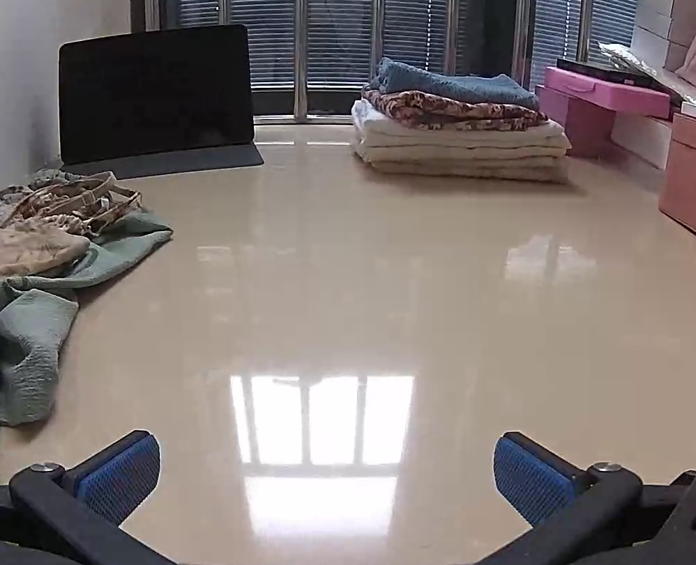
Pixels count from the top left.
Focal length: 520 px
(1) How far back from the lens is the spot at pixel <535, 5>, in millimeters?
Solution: roughly 872 millimeters
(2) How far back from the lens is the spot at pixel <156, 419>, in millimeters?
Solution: roughly 239 millimeters
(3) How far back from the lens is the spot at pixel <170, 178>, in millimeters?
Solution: roughly 593 millimeters
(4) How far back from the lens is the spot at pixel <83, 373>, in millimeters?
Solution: roughly 267 millimeters
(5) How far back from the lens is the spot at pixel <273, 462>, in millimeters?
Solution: roughly 220 millimeters
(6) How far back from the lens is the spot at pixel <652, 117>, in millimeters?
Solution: roughly 653 millimeters
